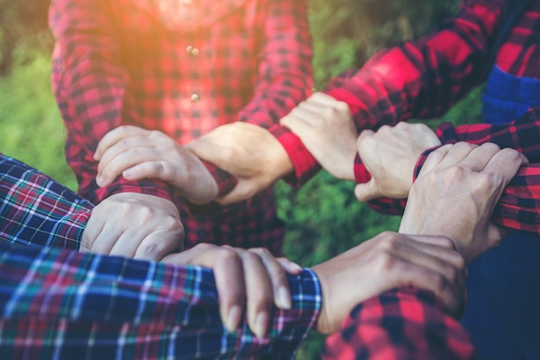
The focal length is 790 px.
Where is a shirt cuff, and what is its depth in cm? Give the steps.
Location: (296, 156)
Endpoints: (279, 124), (308, 180)
Span in the image = √((308 − 279)² + (180 − 124)²) = 63 px
True span ≈ 8.0 cm
Distance = focal length × true span ÷ span in the image = 790 × 8.0 ÷ 63 = 100.3 cm
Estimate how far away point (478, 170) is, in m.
0.779
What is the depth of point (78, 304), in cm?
57.5
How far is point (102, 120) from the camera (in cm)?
101.0
